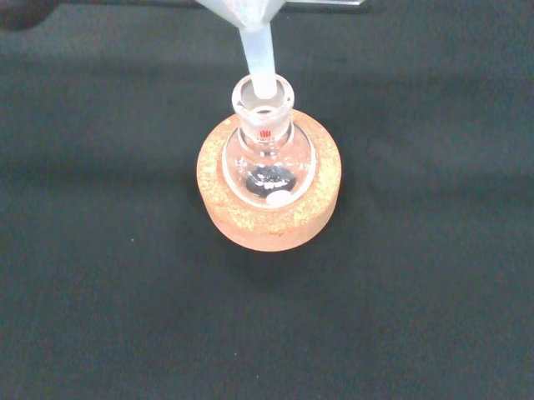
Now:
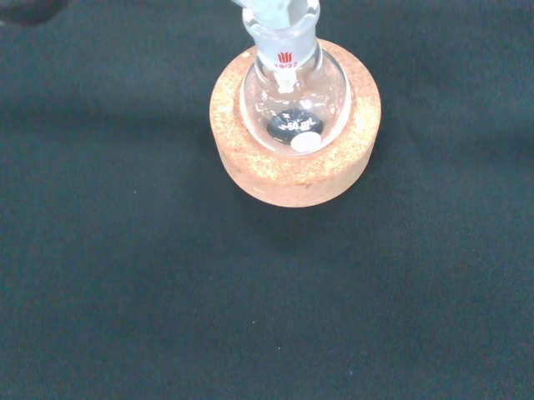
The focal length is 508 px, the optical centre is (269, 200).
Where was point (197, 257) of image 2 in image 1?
[186, 297]
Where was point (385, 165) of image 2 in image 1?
[349, 214]
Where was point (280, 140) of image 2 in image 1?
[257, 195]
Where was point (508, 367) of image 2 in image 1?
[452, 389]
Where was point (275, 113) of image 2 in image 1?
[252, 174]
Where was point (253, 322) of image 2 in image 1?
[235, 353]
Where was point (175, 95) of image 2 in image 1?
[167, 153]
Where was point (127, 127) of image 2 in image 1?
[124, 182]
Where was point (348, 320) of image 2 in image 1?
[317, 350]
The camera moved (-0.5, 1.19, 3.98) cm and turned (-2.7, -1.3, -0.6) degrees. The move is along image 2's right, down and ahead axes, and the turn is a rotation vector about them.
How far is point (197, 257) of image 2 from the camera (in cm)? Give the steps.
Same point in image 1: (186, 297)
Lens distortion: small
Corrected for the turn = (186, 297) rotated by (2.7, 1.3, 0.6) degrees = (198, 271)
Disparity in y = 271 − 257 = 14 px
Pixels from centre = 271 − 200 = 71 px
Depth = (focal length × move down − pixels from centre × move ahead) ÷ disparity = (508 × 1.19 − 71 × 3.98) ÷ 14 = (604.52 − 282.58) ÷ 14 = 321.94 ÷ 14 = 23.0 cm
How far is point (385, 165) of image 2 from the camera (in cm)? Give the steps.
Same point in image 1: (349, 214)
Lens distortion: small
Corrected for the turn = (349, 214) rotated by (2.7, 1.3, 0.6) degrees = (361, 191)
Disparity in y = 191 − 165 = 26 px
Pixels from centre = 191 − 200 = -9 px
Depth = (focal length × move down − pixels from centre × move ahead) ÷ disparity = (508 × 1.19 − (-9) × 3.98) ÷ 26 = (604.52 − (-35.82)) ÷ 26 = 640.34 ÷ 26 = 24.6 cm
